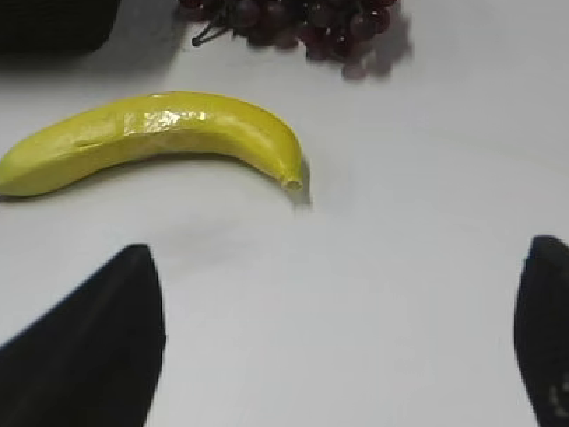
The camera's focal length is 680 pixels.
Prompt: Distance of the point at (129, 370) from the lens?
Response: 0.109 meters

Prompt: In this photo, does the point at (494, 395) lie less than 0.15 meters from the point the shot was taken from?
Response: no

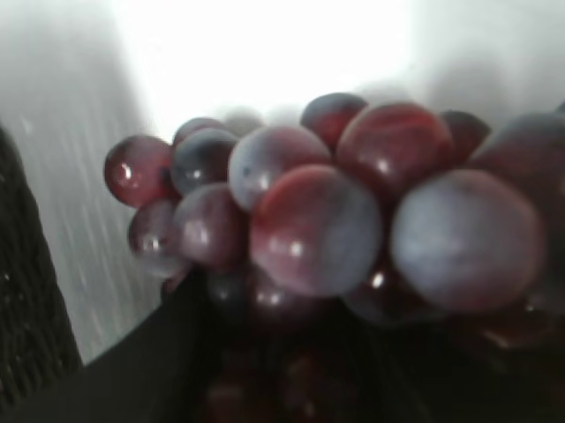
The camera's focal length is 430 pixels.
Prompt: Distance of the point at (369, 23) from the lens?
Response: 0.115 meters

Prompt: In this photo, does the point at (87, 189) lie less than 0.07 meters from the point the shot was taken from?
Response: no

